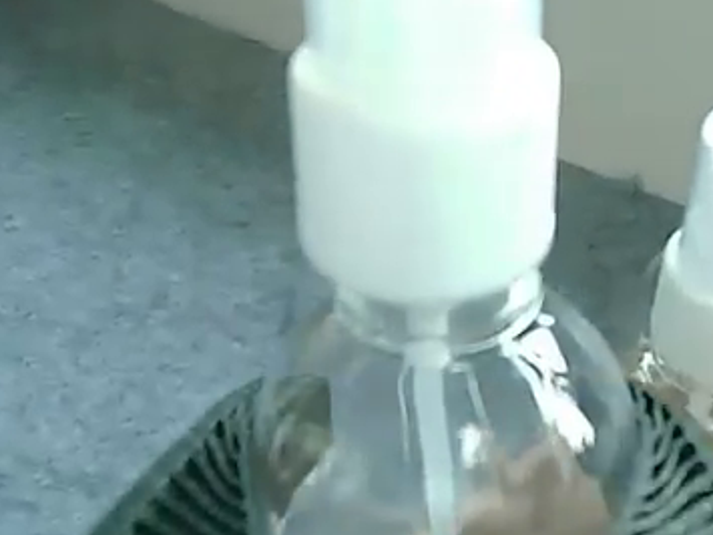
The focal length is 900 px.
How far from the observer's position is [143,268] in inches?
13.64

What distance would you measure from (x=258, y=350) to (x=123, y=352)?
0.042 metres

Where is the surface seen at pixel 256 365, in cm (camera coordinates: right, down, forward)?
(-3.2, 3.1, 30.1)

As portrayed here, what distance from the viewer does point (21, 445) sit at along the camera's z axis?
0.270 m

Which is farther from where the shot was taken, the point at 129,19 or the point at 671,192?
the point at 129,19

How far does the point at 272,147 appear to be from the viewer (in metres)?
0.435

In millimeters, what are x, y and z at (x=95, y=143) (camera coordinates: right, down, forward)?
(-117, -56, 429)

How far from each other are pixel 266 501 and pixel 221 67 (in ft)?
1.435

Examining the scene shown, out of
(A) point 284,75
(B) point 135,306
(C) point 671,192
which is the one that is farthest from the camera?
(A) point 284,75

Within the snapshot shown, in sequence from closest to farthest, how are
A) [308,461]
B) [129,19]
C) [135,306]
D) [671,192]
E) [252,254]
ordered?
[308,461] → [135,306] → [252,254] → [671,192] → [129,19]

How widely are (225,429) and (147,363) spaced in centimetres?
19.8

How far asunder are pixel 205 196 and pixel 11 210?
73 millimetres

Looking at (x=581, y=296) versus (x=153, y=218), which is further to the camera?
(x=153, y=218)

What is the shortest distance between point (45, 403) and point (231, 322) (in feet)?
0.206

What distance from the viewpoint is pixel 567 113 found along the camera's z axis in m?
0.436

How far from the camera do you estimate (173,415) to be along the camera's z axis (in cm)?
28.0

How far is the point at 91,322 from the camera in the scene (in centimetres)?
31.8

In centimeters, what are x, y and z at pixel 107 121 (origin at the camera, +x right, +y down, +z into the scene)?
(-11.7, -7.0, 45.0)

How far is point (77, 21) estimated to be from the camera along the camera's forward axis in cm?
56.4

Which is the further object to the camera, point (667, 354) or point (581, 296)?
point (581, 296)

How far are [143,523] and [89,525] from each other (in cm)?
16.4

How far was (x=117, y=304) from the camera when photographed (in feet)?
1.075

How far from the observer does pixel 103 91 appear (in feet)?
1.570
